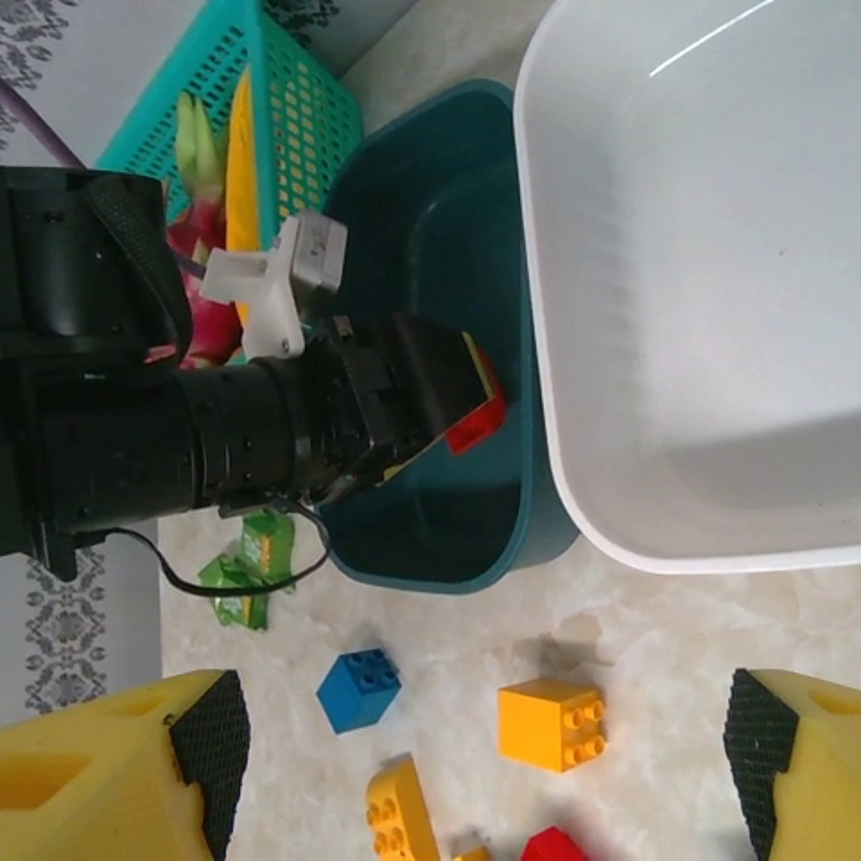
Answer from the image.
Tapping the yellow lego brick @ <549, 718> on its right side as the camera sees it: will that move the yellow lego brick @ <549, 718> away from the blue brick @ <359, 689>?
Options: yes | no
no
From the camera's spot, on which side of the yellow lego brick @ <549, 718> should I tell someone to look for the blue brick @ <359, 689>, left or right?
Options: right | left
left
